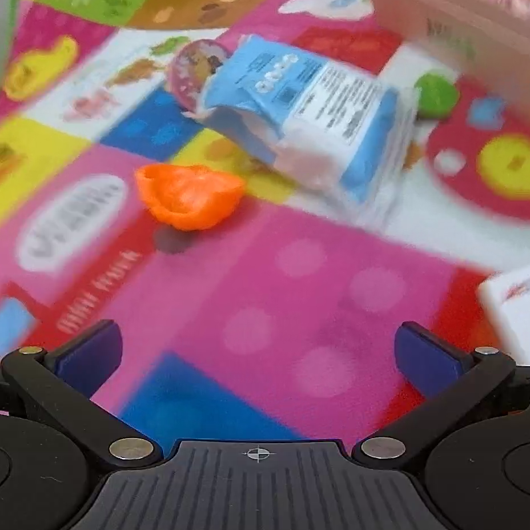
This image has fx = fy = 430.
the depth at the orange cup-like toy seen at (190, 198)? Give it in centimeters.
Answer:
It's 22.8 centimeters away.
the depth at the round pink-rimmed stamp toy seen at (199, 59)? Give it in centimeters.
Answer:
It's 29.2 centimeters away.
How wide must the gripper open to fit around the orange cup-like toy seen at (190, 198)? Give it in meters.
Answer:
That'd be about 0.054 meters.
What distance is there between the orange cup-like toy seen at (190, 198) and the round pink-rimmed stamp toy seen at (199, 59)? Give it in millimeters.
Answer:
approx 123 millimeters
